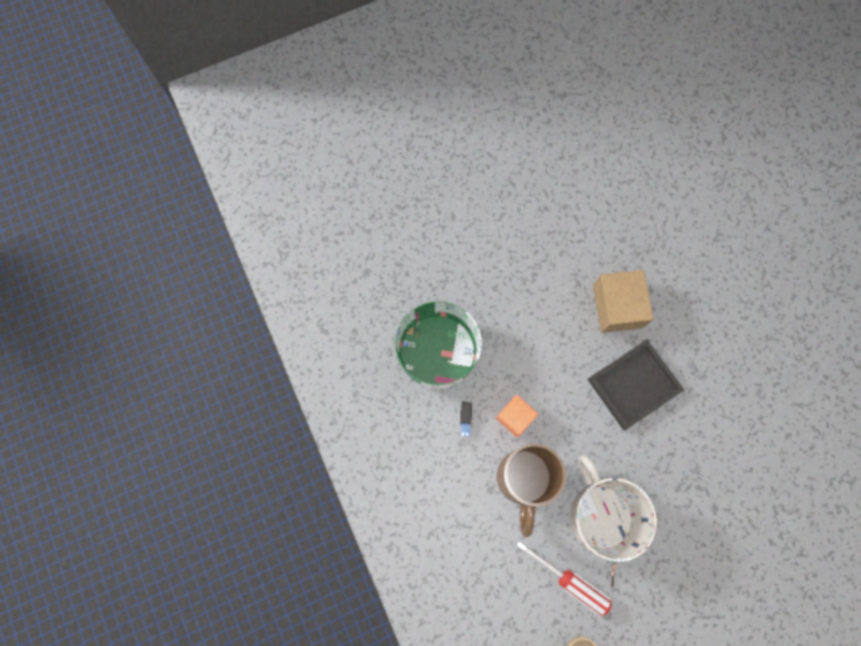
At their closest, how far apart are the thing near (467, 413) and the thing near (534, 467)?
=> 0.051 m
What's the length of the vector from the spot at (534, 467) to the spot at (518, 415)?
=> 0.074 m
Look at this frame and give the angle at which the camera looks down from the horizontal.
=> 76 degrees
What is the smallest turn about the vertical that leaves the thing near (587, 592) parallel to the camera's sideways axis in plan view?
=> 36 degrees
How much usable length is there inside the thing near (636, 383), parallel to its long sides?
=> 0.082 m
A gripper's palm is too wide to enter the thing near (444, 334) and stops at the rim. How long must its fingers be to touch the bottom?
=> 0.056 m
